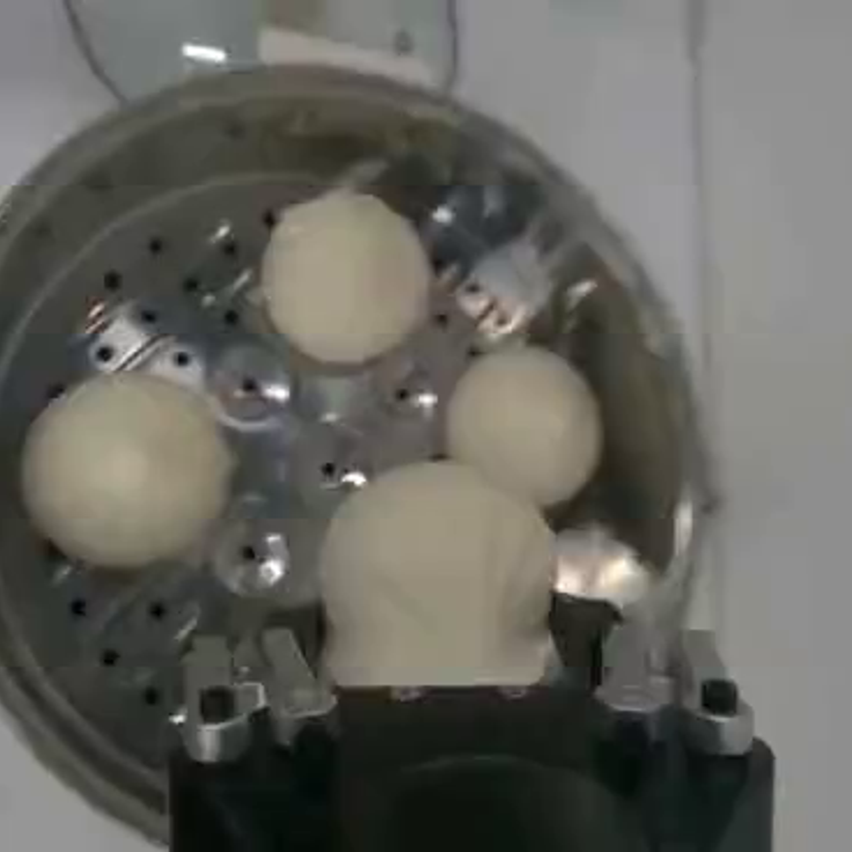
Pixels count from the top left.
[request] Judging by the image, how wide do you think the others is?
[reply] It's about 3.0 inches across.
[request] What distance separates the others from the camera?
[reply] Depth: 10.6 inches.
